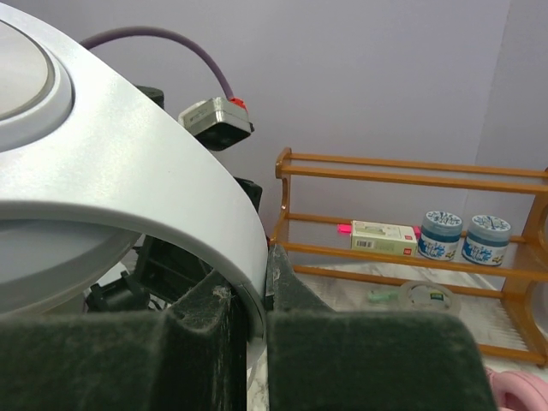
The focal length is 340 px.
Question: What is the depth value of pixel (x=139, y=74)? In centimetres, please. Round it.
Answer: Approximately 67 cm.

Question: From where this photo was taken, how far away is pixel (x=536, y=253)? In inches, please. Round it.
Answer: Approximately 24 in.

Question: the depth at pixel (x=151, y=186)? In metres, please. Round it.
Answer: Approximately 0.07 m.

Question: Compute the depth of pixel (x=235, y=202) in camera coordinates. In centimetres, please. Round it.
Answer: Approximately 10 cm.

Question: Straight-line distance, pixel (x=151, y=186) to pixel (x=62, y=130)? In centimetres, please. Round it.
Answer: Approximately 2 cm.

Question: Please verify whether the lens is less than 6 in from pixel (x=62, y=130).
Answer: Yes.

